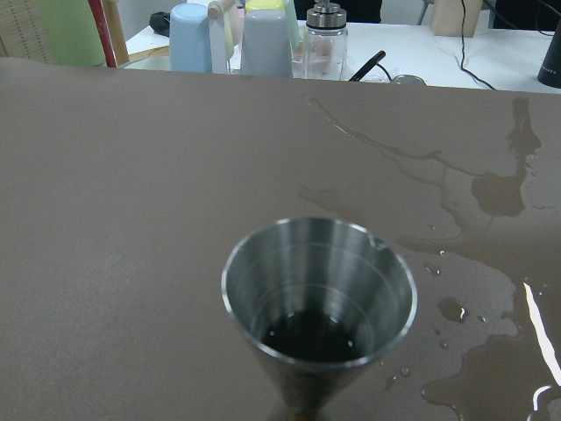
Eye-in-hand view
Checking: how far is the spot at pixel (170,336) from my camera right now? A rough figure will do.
approx. 22 centimeters
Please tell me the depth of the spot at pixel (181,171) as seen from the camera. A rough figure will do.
approx. 34 centimeters
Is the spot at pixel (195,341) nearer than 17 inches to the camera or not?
yes
